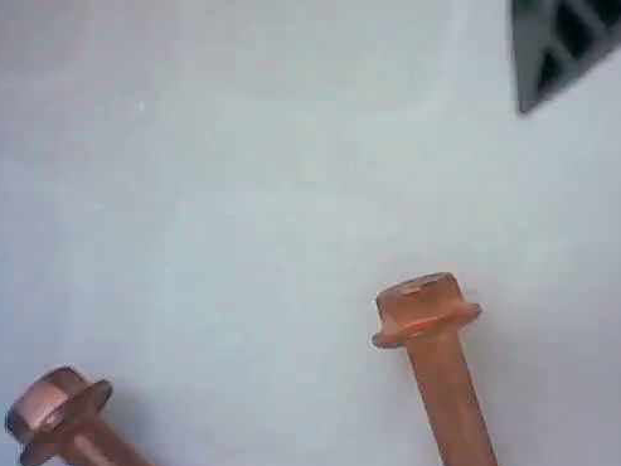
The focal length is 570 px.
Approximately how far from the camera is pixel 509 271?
23.7 cm

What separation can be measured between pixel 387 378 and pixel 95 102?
162 millimetres

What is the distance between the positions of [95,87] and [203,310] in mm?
99

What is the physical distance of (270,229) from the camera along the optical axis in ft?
0.763

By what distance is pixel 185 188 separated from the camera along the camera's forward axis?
23.0cm

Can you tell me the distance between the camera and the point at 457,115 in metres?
0.230

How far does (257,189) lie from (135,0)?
0.289 ft

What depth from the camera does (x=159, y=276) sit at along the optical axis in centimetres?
23.3

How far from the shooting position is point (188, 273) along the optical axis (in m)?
0.233

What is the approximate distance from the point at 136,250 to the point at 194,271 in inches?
0.98

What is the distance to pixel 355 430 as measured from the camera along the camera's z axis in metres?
0.240

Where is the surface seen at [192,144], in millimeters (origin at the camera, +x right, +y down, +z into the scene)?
(-48, -36, 228)

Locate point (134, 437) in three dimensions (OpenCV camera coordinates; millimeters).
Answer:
(-72, 83, 235)

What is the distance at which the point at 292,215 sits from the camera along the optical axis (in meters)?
0.232

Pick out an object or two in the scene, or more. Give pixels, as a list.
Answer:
- bolts (71, 425)
